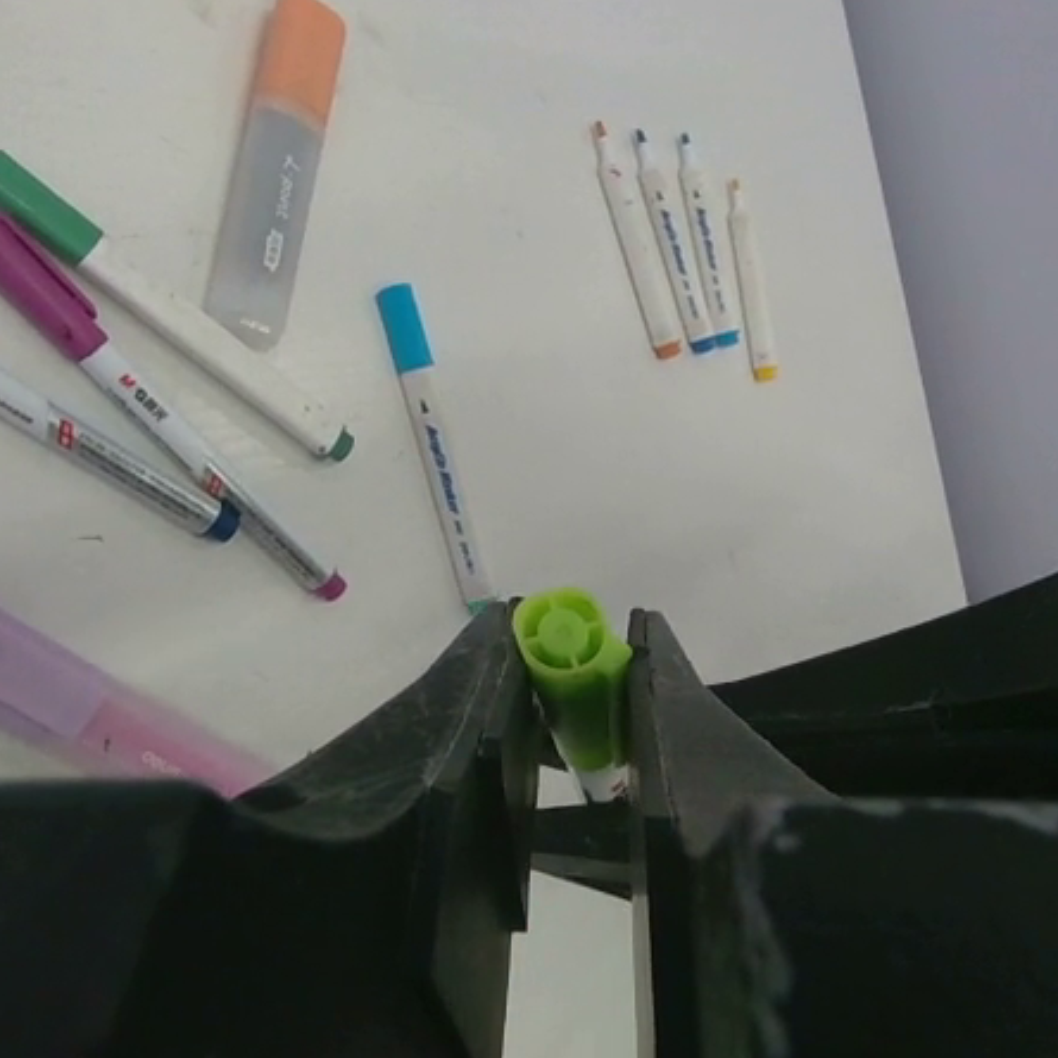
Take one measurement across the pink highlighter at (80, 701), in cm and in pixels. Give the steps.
Physical size ≈ 2.2 cm
Endpoints: (55, 752), (97, 669)
Size in the image = sqrt((97 - 55)^2 + (752 - 669)^2) = 93 px
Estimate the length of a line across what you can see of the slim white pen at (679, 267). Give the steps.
Physical size ≈ 11.0 cm
Endpoints: (638, 132), (705, 350)
Size in the image = sqrt((705 - 638)^2 + (350 - 132)^2) = 228 px
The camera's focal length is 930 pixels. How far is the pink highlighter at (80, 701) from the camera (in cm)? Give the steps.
Depth = focal length * physical size / size in the image = 930 * 2.2 / 93 = 22.0 cm
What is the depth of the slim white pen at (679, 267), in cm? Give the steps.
Depth = focal length * physical size / size in the image = 930 * 11.0 / 228 = 44.9 cm
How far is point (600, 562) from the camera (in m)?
0.400
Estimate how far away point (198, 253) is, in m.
0.279
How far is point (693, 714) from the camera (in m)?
0.097
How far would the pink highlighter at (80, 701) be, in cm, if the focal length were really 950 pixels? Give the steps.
Depth = focal length * physical size / size in the image = 950 * 2.2 / 93 = 22.5 cm
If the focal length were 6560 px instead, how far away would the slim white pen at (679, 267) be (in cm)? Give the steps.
Depth = focal length * physical size / size in the image = 6560 * 11.0 / 228 = 316.5 cm
